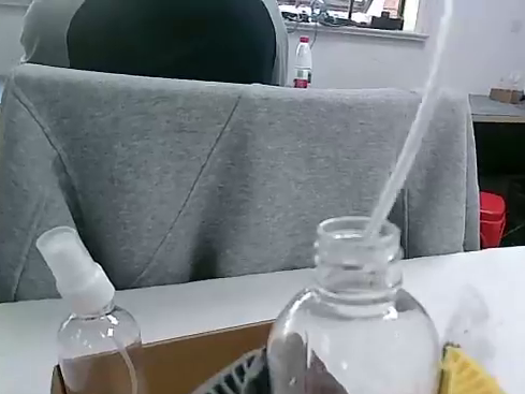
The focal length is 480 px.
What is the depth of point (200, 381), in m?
0.360
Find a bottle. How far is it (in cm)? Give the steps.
Location: (354, 351)
Edges: (268, 366), (438, 366)
Size in pixels = 438 − 268 = 170 px
Actual size ≈ 4.1 cm
Depth = focal length × actual size ÷ size in pixels = 480 × 4.1 ÷ 170 = 11.6 cm
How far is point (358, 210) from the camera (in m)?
0.555
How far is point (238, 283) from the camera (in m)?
0.531
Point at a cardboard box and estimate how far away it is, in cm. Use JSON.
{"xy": [178, 364], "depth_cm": 34.8}
